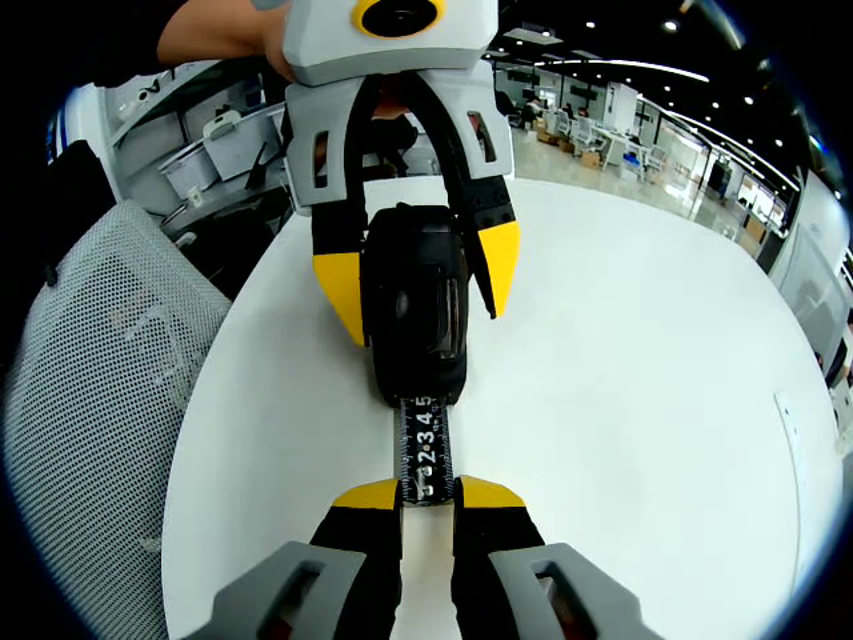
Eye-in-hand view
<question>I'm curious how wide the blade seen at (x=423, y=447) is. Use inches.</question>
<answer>0.8 inches</answer>
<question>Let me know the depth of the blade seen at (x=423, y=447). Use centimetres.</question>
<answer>12.3 centimetres</answer>
